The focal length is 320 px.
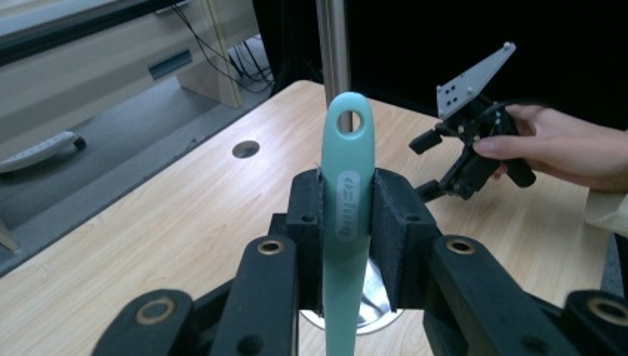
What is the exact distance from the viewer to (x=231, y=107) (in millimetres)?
1917

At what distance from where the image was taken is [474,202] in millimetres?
434

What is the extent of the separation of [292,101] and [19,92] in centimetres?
108.7

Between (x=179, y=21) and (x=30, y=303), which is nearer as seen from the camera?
(x=30, y=303)

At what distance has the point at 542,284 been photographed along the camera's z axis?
0.346 metres

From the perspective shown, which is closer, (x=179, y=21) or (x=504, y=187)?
(x=504, y=187)

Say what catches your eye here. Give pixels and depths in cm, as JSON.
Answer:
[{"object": "spatula", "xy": [345, 184], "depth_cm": 10.7}]

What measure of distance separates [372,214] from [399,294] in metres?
0.037

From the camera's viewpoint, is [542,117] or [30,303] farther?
[30,303]

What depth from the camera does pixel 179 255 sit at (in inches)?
16.64

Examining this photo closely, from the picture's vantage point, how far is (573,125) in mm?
315

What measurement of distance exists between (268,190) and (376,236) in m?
0.401

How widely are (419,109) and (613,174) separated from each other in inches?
51.29

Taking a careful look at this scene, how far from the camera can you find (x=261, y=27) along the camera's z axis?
1.761 meters

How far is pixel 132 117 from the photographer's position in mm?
1942

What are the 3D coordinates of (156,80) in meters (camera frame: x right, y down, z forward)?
(-0.738, -0.455, 1.494)

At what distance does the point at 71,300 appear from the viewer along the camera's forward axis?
0.391m

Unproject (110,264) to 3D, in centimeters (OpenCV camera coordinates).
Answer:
(-27.0, 11.5, 42.3)
